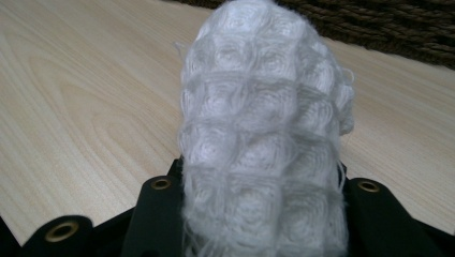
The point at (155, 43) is 0.0 inches above the work surface.
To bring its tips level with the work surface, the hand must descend 0.9 inches.
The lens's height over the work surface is 5.0 inches.
